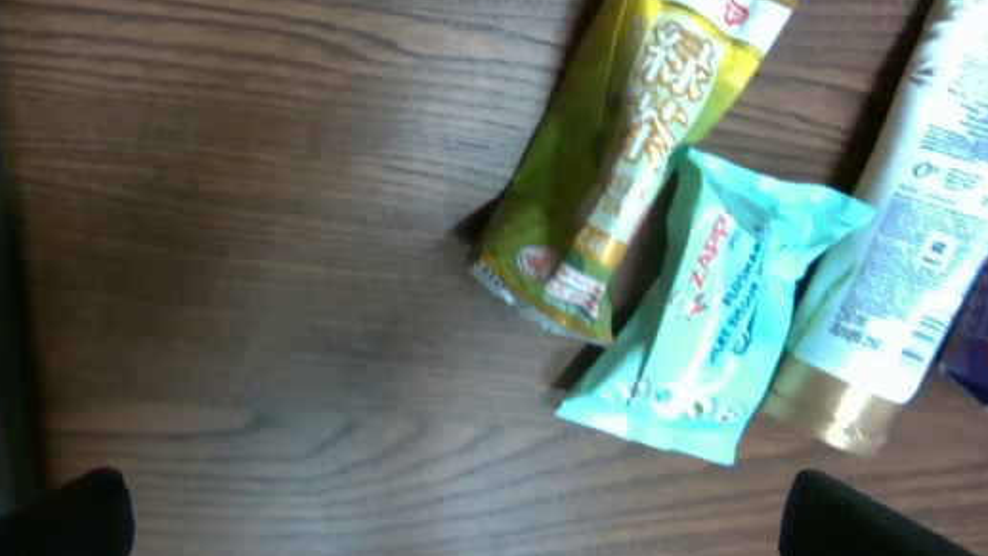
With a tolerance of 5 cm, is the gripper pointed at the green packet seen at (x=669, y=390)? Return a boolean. False
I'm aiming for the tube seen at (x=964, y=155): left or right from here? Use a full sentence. For alignment with the tube seen at (x=964, y=155), the direction of travel is right.
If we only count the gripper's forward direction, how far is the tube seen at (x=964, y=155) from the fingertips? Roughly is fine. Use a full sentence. Along the tool axis, the tube seen at (x=964, y=155) sits beyond the tool tip by 6 in.
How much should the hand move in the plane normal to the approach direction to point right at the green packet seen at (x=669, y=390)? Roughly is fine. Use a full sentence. Aligning the claw with the green packet seen at (x=669, y=390) in the gripper's own frame takes 3 in to the right and 3 in down.
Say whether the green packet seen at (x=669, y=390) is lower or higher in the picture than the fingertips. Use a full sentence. In the picture, the green packet seen at (x=669, y=390) appears higher than the fingertips.
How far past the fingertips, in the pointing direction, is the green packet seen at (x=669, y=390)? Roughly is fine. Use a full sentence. Moving straight along its axis, the tool tip reaches the level of the green packet seen at (x=669, y=390) after 5 in.
